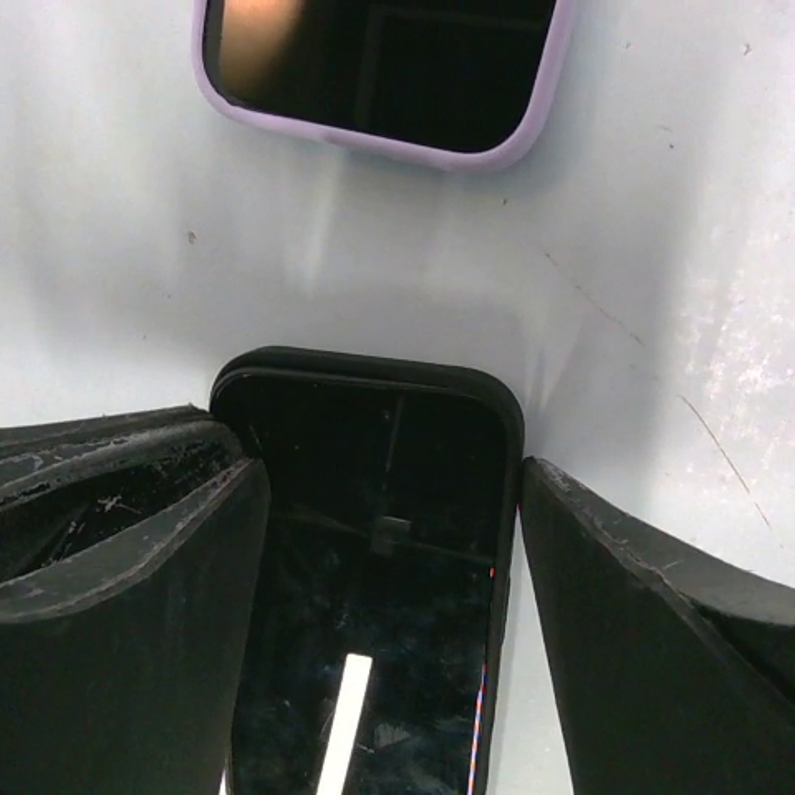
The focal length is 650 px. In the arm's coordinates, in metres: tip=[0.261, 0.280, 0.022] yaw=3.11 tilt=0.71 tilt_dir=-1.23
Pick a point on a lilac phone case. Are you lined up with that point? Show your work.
Lilac phone case: at (494, 158)
Where the gripper would land if lowered vertically: (385, 462)
Gap right in the picture ≈ 0.024 m
Gap up in the picture ≈ 0.066 m
Picture right, in the arm's axes = (cos(yaw), sin(yaw)) = (cos(3.11), sin(3.11)) = (-1.000, 0.032)
Picture up, in the arm's axes = (-sin(yaw), cos(yaw)) = (-0.032, -1.000)
Move = gap right × picture right + gap up × picture up = 0.024 × (-1.000, 0.032) + 0.066 × (-0.032, -1.000) = (-0.026, -0.065) m
Goal = tip + move = (0.261, 0.280) + (-0.026, -0.065) = (0.235, 0.215) m
Distance to move = √((-0.026)² + (-0.065)²) = 0.070 m
Lined up (within 0.02 m)? 0.070 ≥ 0.02, so no
